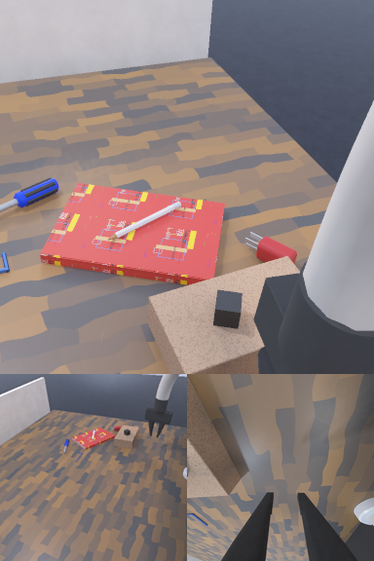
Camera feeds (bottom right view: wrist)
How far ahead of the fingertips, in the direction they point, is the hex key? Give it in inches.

3.5

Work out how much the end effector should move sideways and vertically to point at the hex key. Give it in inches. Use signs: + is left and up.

11.4, -8.8

